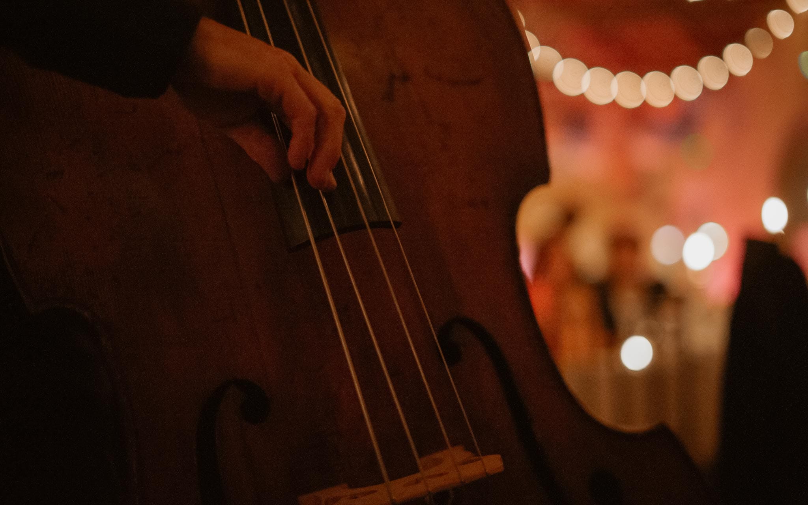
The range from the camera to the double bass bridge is 363 mm.
